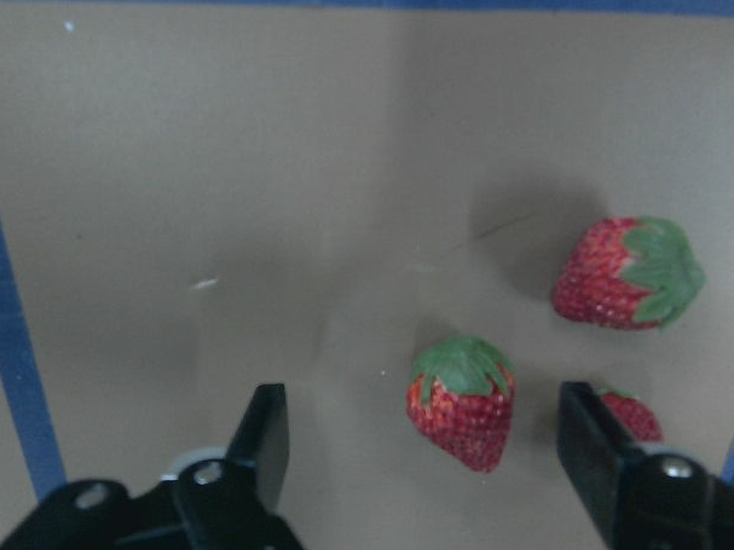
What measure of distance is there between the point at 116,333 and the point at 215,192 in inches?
1.89

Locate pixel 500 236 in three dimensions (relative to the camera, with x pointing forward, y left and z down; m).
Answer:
(0.158, -0.037, -0.011)

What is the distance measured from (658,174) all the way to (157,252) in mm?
138

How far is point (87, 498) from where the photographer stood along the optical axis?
0.325 ft

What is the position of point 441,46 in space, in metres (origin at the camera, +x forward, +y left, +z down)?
(0.135, -0.018, -0.055)

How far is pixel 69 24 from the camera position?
0.122 m

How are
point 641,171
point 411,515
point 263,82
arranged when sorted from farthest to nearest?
point 411,515
point 641,171
point 263,82

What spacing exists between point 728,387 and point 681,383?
20 millimetres

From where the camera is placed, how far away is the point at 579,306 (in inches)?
6.03

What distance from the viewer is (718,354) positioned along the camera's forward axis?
0.619 ft

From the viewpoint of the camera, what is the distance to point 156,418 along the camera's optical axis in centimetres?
16.6

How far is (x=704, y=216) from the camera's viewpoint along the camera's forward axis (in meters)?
0.165

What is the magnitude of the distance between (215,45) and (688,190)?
134 mm

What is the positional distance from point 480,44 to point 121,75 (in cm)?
8.4

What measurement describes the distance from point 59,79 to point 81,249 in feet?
0.133

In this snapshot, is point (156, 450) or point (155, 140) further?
point (156, 450)

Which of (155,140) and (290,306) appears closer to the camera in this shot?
(155,140)

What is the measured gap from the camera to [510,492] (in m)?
0.201

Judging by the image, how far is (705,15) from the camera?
14.0 centimetres

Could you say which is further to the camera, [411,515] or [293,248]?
[411,515]

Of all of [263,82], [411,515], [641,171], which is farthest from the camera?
[411,515]

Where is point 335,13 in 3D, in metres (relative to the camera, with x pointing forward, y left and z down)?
(0.129, 0.007, -0.060)

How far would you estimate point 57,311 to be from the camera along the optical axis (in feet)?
0.487
